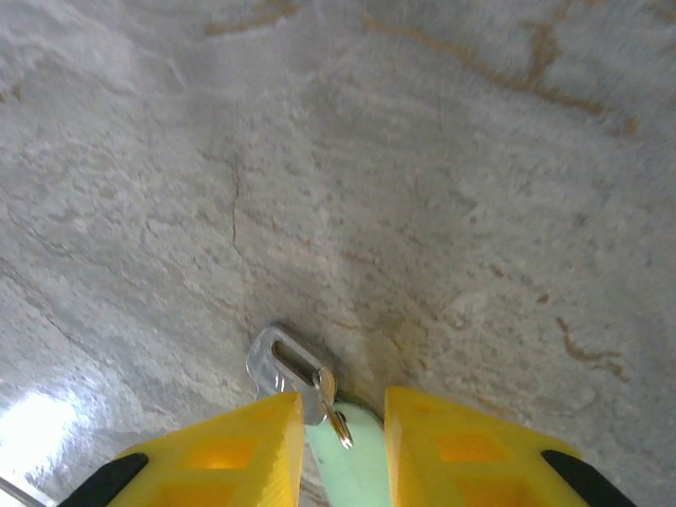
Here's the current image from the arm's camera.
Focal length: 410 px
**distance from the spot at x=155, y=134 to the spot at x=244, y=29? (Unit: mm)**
33 mm

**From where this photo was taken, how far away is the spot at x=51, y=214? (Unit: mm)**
120 mm

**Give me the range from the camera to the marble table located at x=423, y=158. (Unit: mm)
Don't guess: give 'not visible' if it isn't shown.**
75 mm

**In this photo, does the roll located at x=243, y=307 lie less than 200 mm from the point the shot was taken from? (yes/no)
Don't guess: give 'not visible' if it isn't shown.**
not visible

